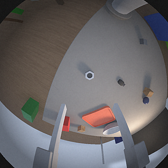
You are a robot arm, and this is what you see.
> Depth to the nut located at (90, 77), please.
Estimated at 20.7 cm.
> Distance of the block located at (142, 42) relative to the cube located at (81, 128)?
It's about 52.0 cm.
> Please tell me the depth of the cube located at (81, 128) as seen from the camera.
Around 34.3 cm.
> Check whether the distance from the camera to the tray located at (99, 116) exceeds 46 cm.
No
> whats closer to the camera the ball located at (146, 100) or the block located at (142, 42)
The block is the nearer one.
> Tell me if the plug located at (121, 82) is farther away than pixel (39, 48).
No
